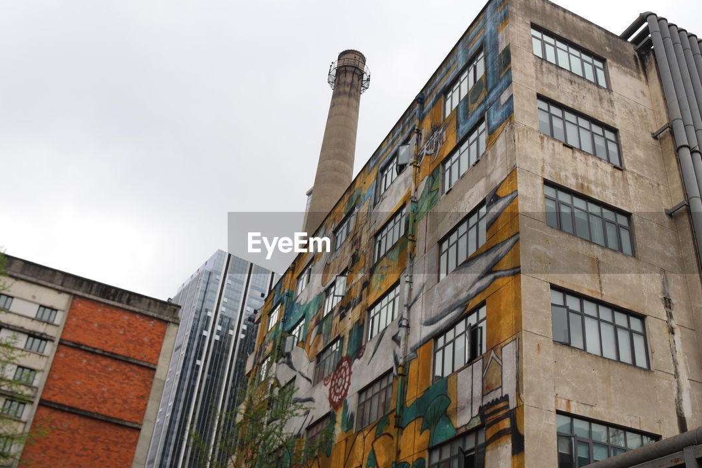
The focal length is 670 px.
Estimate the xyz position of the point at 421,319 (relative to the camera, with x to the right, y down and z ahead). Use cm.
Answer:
(247, 301, 2328)

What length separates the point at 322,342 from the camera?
3285cm

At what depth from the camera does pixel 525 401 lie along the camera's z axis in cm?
1673

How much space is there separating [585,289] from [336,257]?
17.4 m

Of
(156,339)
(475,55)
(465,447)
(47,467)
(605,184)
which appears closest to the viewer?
(465,447)

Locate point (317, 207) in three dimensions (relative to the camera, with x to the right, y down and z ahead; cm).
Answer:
(-284, -226, 5598)

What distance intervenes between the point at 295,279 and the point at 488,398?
24.8 m

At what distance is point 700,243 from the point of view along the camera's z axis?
70.1 ft

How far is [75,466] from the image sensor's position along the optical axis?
34655 millimetres

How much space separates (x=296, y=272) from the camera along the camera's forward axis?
42018 millimetres

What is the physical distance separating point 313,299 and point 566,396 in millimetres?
20867

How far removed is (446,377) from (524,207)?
570cm

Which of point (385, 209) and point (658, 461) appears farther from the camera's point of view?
point (385, 209)

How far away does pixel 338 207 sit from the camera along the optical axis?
3781cm

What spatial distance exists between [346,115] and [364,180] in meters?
27.9

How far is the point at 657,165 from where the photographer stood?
2385cm

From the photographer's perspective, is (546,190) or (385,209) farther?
(385,209)

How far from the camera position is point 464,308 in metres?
20.7

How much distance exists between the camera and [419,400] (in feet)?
70.9

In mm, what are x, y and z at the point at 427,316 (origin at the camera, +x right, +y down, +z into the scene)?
(2645, 2837, 22971)

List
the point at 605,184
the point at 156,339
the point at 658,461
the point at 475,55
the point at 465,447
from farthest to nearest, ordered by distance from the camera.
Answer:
the point at 156,339 → the point at 475,55 → the point at 605,184 → the point at 465,447 → the point at 658,461

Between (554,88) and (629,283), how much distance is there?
7567 millimetres

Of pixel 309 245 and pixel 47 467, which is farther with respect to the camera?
pixel 309 245
